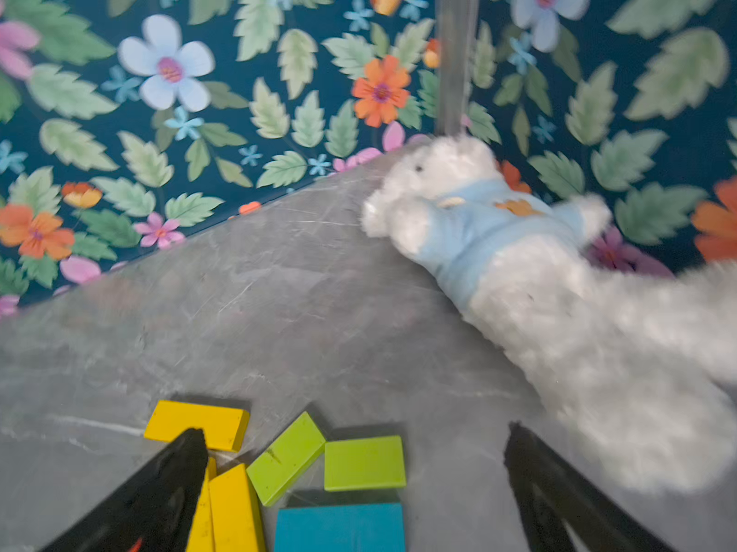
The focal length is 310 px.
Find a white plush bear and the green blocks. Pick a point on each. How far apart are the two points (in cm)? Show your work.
White plush bear: at (537, 286), depth: about 19.0 cm
Green blocks: at (362, 462), depth: about 23.4 cm
Difference across the image: about 16.4 cm
Depth difference = 23.4 - 19.0 = 4.4 cm
Straight-line distance = sqrt(difference across the image^2 + depth difference^2) = sqrt(16.4^2 + 4.4^2) = 17.0 cm
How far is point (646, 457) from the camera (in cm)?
13.6
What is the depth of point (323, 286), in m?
0.357
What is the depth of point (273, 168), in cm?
42.3
